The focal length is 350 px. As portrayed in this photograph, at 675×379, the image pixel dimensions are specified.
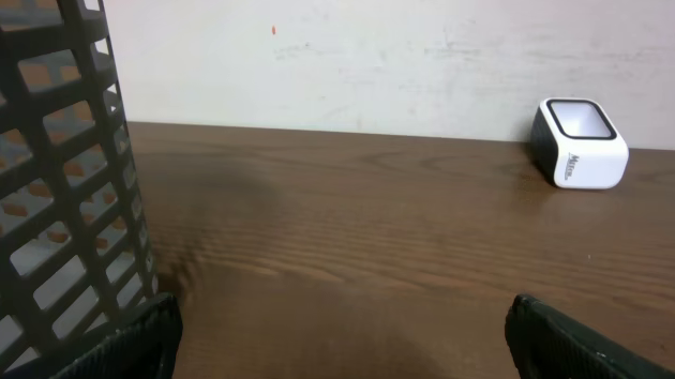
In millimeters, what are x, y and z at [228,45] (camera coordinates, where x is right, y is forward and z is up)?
(-180, 577, 239)

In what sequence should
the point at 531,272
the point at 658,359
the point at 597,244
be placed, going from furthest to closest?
the point at 597,244 → the point at 531,272 → the point at 658,359

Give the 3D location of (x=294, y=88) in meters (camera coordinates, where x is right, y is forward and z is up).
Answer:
(-0.075, 0.602, 0.175)

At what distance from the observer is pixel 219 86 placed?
616 millimetres

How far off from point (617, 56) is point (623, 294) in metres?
0.39

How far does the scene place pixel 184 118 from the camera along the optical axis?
2.155 ft

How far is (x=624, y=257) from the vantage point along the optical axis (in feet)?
1.17

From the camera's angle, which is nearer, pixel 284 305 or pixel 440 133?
pixel 284 305

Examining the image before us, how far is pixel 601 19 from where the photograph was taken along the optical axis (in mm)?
495

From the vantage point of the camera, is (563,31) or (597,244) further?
(563,31)

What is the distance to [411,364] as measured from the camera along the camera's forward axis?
258 mm

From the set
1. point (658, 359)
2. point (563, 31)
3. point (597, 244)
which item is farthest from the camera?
point (563, 31)

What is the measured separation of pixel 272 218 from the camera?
41.4 centimetres

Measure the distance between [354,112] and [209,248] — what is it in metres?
0.35

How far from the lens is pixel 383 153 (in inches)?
22.26

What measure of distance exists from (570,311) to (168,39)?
670mm

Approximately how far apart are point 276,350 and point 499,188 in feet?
1.19

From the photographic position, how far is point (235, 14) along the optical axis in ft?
1.81

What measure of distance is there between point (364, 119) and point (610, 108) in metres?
0.40

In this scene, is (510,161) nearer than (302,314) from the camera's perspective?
No

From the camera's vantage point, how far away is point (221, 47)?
581 millimetres

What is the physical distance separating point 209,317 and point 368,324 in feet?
0.44

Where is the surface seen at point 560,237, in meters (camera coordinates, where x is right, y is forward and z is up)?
(0.250, 0.384, -0.053)
